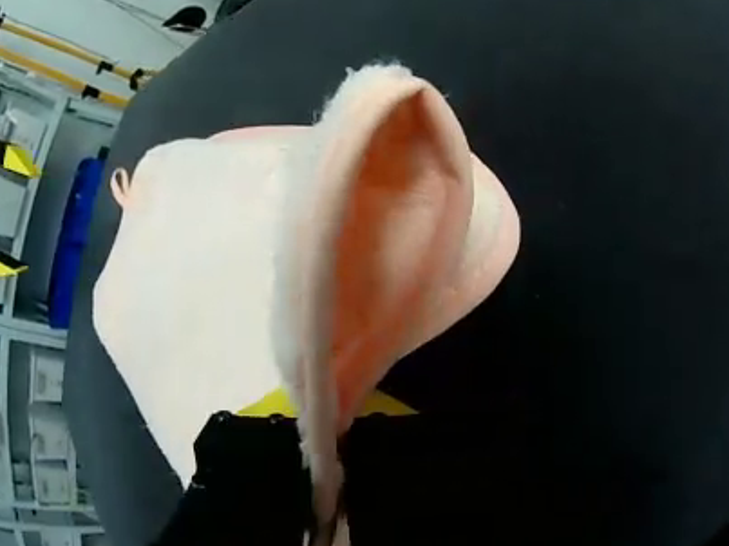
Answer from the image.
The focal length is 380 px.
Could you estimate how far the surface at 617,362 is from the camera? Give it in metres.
0.091 metres
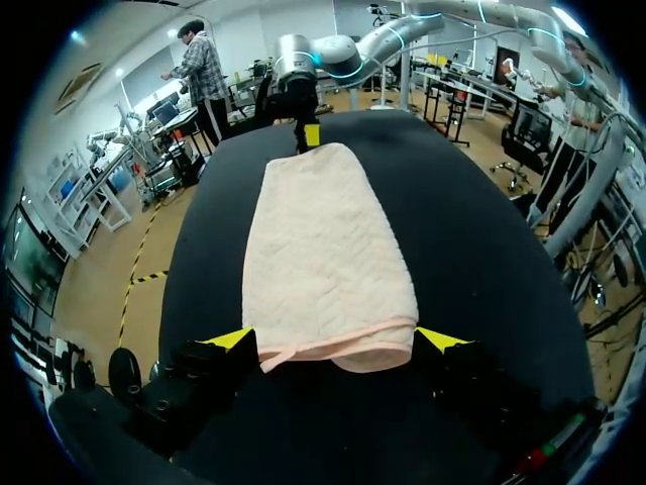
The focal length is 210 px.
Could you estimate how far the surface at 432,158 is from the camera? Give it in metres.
0.416 metres
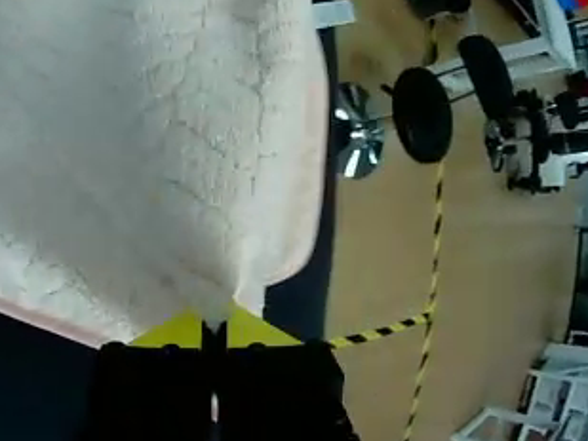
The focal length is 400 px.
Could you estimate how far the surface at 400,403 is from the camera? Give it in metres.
1.771 metres
